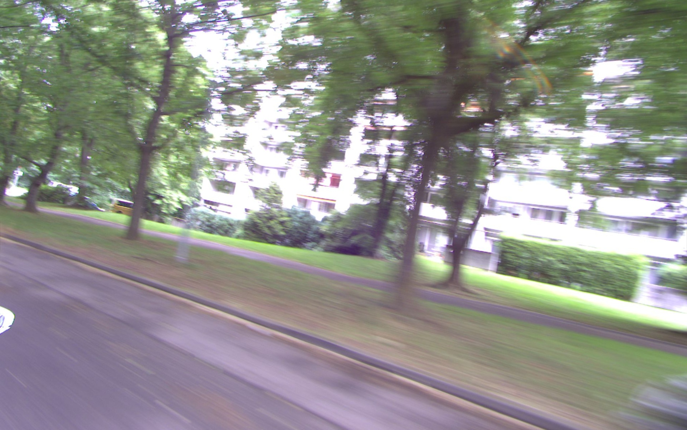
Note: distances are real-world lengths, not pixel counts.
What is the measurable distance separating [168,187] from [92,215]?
39.8 feet

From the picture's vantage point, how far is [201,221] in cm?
3194

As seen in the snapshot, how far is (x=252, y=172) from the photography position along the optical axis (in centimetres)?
1600

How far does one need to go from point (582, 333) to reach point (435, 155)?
18.2ft

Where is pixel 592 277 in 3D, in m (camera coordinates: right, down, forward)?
(13.98, 2.85, 19.95)

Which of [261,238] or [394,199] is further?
[261,238]

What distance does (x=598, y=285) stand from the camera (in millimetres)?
19933

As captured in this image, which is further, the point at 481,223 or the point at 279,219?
the point at 279,219

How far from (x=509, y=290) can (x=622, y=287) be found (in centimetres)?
957

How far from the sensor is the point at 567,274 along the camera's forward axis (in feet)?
67.7

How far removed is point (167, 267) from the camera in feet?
26.1

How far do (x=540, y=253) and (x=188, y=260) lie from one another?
2018 centimetres

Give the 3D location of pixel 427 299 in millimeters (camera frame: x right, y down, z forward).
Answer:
(2366, 2067, 10140)

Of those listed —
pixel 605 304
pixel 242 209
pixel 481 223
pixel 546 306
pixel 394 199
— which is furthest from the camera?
pixel 242 209

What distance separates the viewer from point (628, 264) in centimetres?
1909

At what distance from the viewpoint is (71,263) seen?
7072 millimetres

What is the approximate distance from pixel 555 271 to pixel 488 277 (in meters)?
5.21

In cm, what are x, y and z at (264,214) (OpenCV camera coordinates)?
(-626, -79, 2744)

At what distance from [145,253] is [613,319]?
540 inches

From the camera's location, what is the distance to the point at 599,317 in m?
10.7

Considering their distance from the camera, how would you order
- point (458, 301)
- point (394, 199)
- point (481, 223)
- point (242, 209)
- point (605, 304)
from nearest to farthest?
1. point (458, 301)
2. point (481, 223)
3. point (605, 304)
4. point (394, 199)
5. point (242, 209)

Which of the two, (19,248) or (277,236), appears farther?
(277,236)

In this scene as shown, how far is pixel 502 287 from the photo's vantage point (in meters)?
15.0
